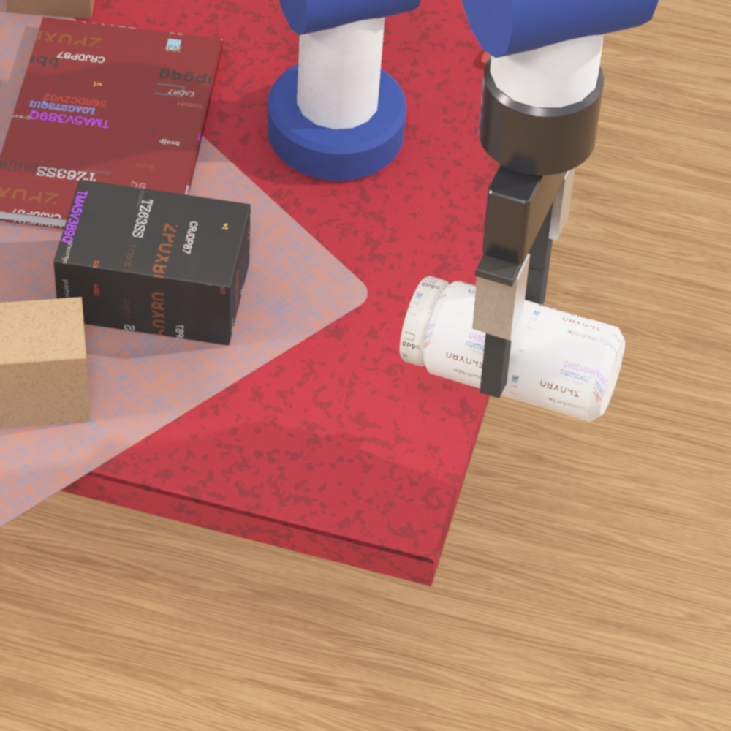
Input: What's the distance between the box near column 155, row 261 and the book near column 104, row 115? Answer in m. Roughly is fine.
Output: Roughly 0.2 m.
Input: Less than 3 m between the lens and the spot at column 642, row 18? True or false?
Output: true
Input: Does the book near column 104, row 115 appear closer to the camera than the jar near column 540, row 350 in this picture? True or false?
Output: false
